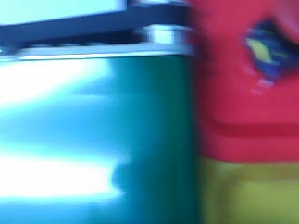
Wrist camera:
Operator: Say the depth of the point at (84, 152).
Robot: about 21.1 cm
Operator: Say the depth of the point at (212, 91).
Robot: about 28.5 cm
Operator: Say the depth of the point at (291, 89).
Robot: about 28.5 cm
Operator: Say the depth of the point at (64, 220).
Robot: about 20.7 cm
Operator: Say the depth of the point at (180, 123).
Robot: about 21.3 cm
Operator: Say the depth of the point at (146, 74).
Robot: about 21.5 cm
